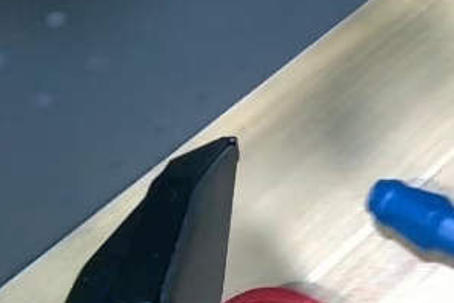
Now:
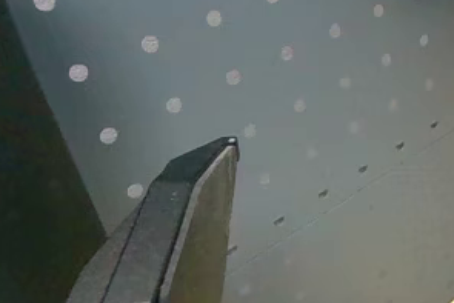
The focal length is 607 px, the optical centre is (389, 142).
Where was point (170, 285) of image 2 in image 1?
on the gripper
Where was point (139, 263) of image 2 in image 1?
on the gripper
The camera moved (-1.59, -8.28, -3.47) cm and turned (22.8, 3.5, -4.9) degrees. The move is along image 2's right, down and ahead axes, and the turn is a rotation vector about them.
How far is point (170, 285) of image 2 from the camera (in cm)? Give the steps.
Same point in image 1: it moves with the camera, so can't triangulate
Estimated depth ≈ 7.9 cm
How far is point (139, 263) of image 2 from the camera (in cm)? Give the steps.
Same point in image 1: it moves with the camera, so can't triangulate
Estimated depth ≈ 8.1 cm
